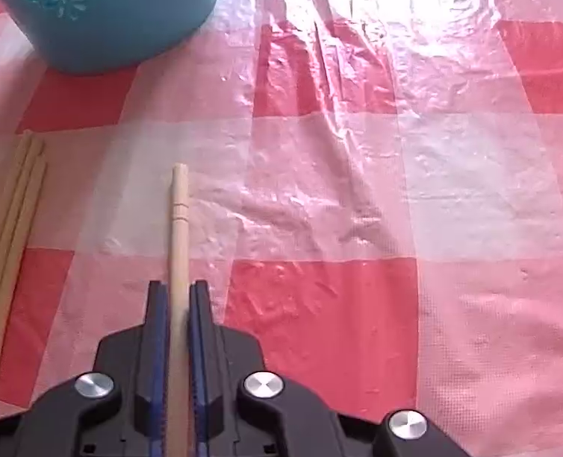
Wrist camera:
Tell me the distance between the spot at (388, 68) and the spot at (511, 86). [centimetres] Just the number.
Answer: 5.1
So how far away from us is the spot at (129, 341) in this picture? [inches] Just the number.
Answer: 3.7
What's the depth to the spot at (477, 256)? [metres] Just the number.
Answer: 0.129
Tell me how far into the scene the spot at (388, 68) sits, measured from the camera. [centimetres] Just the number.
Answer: 17.0
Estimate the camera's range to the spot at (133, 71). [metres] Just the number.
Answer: 0.188
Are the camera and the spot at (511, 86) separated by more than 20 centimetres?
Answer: no
